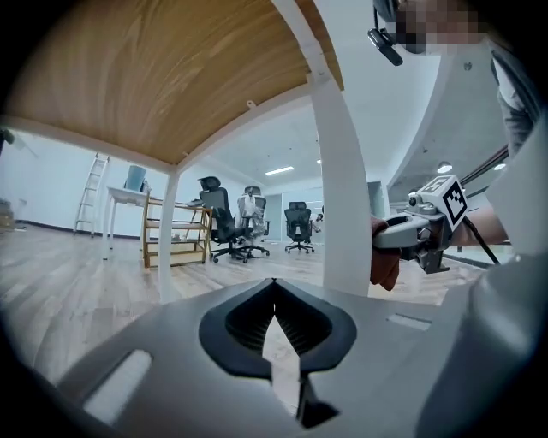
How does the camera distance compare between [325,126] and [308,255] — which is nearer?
[325,126]

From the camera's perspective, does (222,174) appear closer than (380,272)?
No

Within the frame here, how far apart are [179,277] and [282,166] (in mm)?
5874

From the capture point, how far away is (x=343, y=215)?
135mm

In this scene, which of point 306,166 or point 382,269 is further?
point 306,166

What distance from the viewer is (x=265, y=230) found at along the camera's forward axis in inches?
86.63

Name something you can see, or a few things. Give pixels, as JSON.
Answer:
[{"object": "wooden tabletop", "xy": [163, 77]}]

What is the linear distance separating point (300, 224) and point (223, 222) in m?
1.495

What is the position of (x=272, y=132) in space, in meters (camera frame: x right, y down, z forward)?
(0.008, -2.803, 3.806)

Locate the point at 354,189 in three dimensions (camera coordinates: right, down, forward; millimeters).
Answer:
(94, -31, 131)

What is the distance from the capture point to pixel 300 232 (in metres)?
2.509

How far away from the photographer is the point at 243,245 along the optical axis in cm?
227.4

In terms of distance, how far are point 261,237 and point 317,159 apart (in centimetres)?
461.2

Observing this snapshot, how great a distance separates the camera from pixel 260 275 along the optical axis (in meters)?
1.129

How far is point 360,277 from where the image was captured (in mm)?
118

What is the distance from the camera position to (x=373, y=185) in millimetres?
4125

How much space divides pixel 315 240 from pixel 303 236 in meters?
2.502

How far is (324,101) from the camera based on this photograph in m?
0.155
